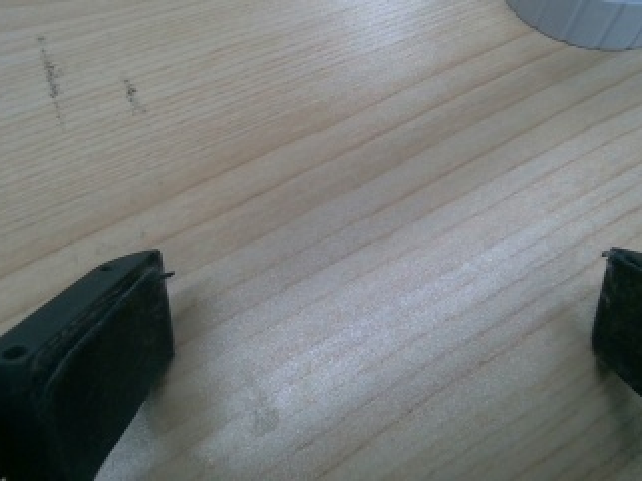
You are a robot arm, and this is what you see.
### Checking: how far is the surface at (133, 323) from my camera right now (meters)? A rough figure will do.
It's 0.07 m away.

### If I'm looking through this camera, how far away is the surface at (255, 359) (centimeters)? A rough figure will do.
Roughly 10 cm from the viewpoint.

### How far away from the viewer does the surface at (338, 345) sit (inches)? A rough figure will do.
It's about 4 in away.

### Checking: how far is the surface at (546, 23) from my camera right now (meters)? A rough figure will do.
About 0.13 m.

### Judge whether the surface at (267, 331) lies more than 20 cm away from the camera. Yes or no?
no

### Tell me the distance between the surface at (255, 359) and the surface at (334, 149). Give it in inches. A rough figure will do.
They're about 2 in apart.

